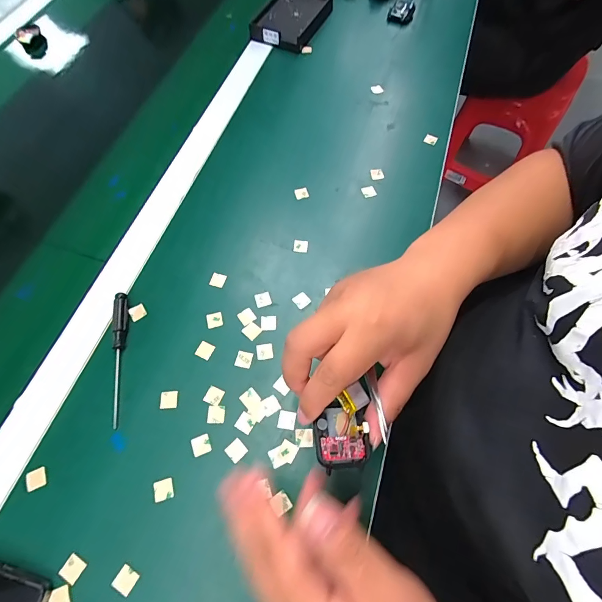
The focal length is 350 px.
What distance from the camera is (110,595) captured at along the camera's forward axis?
0.869 feet

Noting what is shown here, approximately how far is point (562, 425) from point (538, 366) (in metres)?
0.045

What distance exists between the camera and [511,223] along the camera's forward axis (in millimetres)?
282

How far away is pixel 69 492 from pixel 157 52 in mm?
1853

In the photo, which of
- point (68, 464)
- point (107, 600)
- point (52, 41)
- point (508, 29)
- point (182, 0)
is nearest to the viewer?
point (107, 600)

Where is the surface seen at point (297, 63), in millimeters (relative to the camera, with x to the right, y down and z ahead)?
(-6, -369, 537)

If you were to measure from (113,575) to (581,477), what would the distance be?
1.105 feet

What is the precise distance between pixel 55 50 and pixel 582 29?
196.8cm

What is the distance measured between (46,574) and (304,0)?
817 millimetres

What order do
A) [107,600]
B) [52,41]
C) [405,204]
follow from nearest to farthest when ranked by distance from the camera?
1. [107,600]
2. [405,204]
3. [52,41]

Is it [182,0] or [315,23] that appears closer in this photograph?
[315,23]

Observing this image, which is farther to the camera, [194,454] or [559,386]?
[194,454]

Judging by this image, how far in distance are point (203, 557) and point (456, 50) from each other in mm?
720

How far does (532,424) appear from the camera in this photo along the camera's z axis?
24.9 centimetres

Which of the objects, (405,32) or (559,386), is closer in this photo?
(559,386)

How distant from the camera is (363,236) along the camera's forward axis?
412 millimetres

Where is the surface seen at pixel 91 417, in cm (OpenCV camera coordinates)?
(-19.4, 10.8, 32.2)

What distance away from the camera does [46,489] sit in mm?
297

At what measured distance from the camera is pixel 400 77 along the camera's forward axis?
52.9cm

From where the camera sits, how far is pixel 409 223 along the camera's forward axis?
42.5 cm

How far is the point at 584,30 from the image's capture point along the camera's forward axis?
0.790 metres

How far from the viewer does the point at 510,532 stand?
23.6 centimetres

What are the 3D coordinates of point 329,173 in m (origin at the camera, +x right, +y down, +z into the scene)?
(0.036, -0.163, 0.441)
